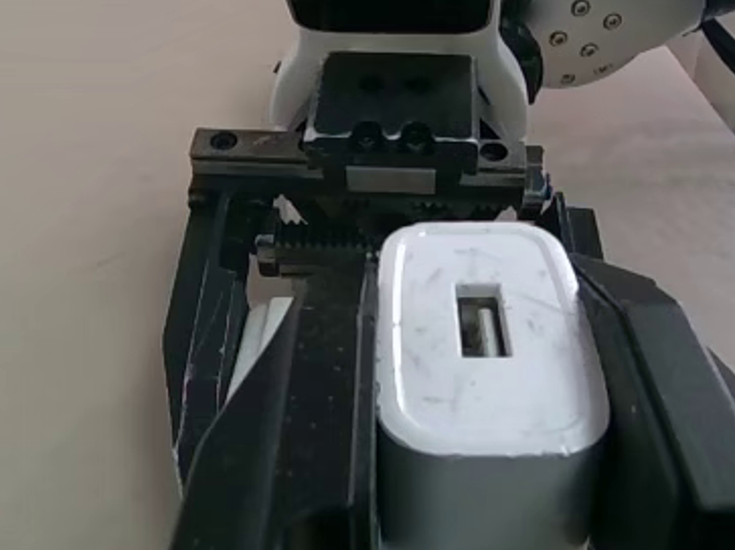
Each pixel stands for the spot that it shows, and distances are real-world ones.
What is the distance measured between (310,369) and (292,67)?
13.1cm

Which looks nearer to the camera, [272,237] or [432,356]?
[432,356]

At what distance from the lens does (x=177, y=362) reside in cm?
15.7

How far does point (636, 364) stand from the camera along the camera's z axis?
7.2cm

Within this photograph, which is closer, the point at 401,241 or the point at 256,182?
the point at 401,241

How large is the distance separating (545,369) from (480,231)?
2.7 cm

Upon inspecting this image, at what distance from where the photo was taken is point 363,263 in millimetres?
93

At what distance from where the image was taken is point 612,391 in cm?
7.5

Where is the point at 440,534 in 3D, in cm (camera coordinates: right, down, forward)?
(0.7, 2.4, 7.7)

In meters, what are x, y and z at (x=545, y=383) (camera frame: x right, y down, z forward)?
(0.017, 0.010, 0.077)

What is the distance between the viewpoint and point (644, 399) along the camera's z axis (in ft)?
0.225

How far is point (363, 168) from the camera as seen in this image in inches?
6.61

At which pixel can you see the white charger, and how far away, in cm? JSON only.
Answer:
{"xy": [480, 403], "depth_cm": 7.6}

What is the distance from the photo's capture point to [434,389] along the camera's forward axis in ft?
0.253

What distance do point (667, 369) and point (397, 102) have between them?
0.109 meters

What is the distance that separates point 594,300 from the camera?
0.085m

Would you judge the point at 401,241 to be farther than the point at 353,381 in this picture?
Yes

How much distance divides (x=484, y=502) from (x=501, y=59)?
13.4 centimetres
